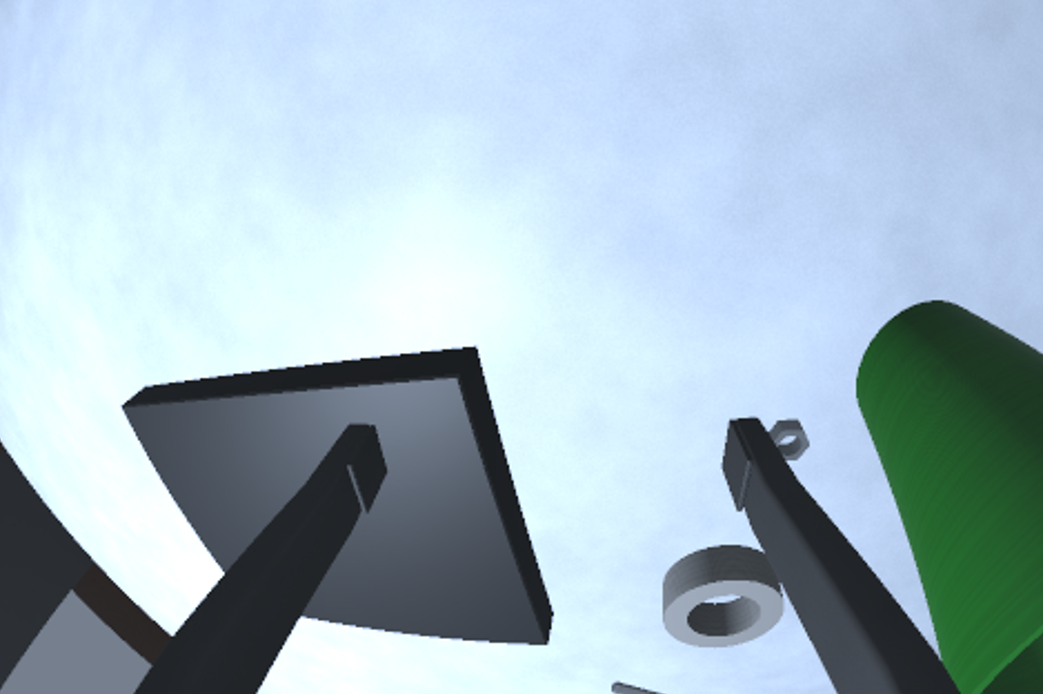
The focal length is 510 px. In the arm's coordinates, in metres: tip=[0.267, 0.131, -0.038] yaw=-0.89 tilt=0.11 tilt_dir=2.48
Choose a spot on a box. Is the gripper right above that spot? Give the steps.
Box: at (423, 517)
Spot straight below the gripper: (562, 395)
Error right in the image: about -0.052 m
Error up in the image: about -0.043 m
Image right, in the arm's axes = (cos(yaw), sin(yaw)) = (cos(-0.89), sin(-0.89)) = (0.629, -0.777)
Image up, in the arm's axes = (-sin(yaw), cos(yaw)) = (0.777, 0.629)
Move = error right * image right + error up * image up = -0.052 * (0.629, -0.777) + (-0.043) * (0.777, 0.629) = (-0.066, 0.013) m
Goal = tip + move = (0.267, 0.131) + (-0.066, 0.013) = (0.201, 0.144) m
Distance to move = sqrt((-0.066)^2 + 0.013^2) = 0.067 m
Lined up (within 0.02 m)? 0.067 >= 0.02, so no
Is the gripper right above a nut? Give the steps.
Nut: at (795, 443)
Spot straight below the gripper: (562, 395)
Error right in the image: about 0.080 m
Error up in the image: about -0.015 m
Image right, in the arm's axes = (cos(yaw), sin(yaw)) = (cos(-0.89), sin(-0.89)) = (0.629, -0.777)
Image up, in the arm's axes = (-sin(yaw), cos(yaw)) = (0.777, 0.629)
Move = error right * image right + error up * image up = 0.080 * (0.629, -0.777) + (-0.015) * (0.777, 0.629) = (0.039, -0.072) m
Goal = tip + move = (0.267, 0.131) + (0.039, -0.072) = (0.306, 0.059) m
Distance to move = sqrt(0.039^2 + (-0.072)^2) = 0.082 m
Lined up (within 0.02 m)? 0.082 >= 0.02, so no
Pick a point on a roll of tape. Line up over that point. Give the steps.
Roll of tape: at (721, 579)
Spot straight below the gripper: (562, 395)
Error right in the image: about 0.061 m
Error up in the image: about -0.070 m
Image right, in the arm's axes = (cos(yaw), sin(yaw)) = (cos(-0.89), sin(-0.89)) = (0.629, -0.777)
Image up, in the arm's axes = (-sin(yaw), cos(yaw)) = (0.777, 0.629)
Move = error right * image right + error up * image up = 0.061 * (0.629, -0.777) + (-0.070) * (0.777, 0.629) = (-0.016, -0.091) m
Goal = tip + move = (0.267, 0.131) + (-0.016, -0.091) = (0.251, 0.040) m
Distance to move = sqrt((-0.016)^2 + (-0.091)^2) = 0.092 m
Lined up before moving (within 0.02 m)? 0.092 >= 0.02, so no
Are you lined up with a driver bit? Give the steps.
Driver bit: at (639, 692)
Spot straight below the gripper: (562, 395)
Error right in the image: about 0.038 m
Error up in the image: about -0.203 m
Image right, in the arm's axes = (cos(yaw), sin(yaw)) = (cos(-0.89), sin(-0.89)) = (0.629, -0.777)
Image up, in the arm's axes = (-sin(yaw), cos(yaw)) = (0.777, 0.629)
Move = error right * image right + error up * image up = 0.038 * (0.629, -0.777) + (-0.203) * (0.777, 0.629) = (-0.134, -0.157) m
Goal = tip + move = (0.267, 0.131) + (-0.134, -0.157) = (0.133, -0.026) m
Distance to move = sqrt((-0.134)^2 + (-0.157)^2) = 0.206 m
Lined up (within 0.02 m)? 0.206 >= 0.02, so no
